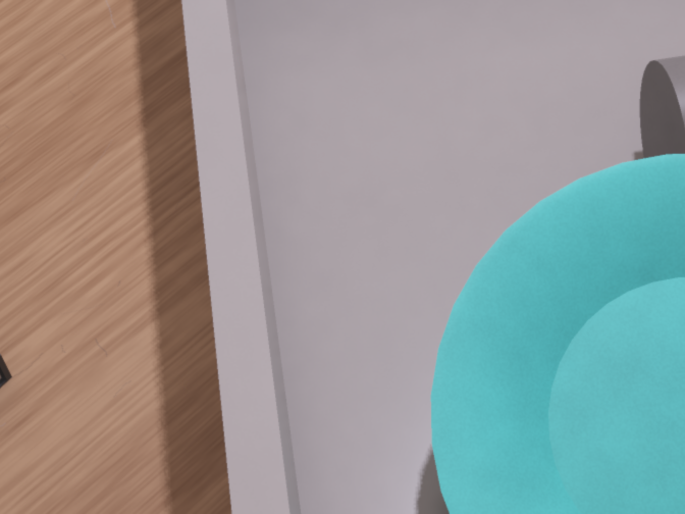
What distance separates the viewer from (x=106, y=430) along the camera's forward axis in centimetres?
44.2

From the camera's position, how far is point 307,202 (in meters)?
0.486

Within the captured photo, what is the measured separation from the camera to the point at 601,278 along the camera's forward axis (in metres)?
0.412

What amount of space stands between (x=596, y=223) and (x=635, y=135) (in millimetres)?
93

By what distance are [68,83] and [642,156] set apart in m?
0.211

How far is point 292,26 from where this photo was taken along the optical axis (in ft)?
1.760

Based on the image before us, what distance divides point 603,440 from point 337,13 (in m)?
0.211

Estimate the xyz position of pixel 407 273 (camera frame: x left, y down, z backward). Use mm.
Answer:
(-21, 5, -465)

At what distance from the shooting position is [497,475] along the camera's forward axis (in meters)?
0.394

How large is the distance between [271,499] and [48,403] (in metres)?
0.133

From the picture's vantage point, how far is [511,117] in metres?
0.502

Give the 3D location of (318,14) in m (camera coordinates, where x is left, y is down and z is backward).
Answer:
(0.009, -0.091, -0.539)

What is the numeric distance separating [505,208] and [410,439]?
0.304ft

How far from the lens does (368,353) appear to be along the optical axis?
44.8 cm

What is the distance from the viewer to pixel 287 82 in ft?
1.705

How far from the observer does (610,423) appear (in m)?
0.404

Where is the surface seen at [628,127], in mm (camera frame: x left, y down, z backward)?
(-99, -45, -495)
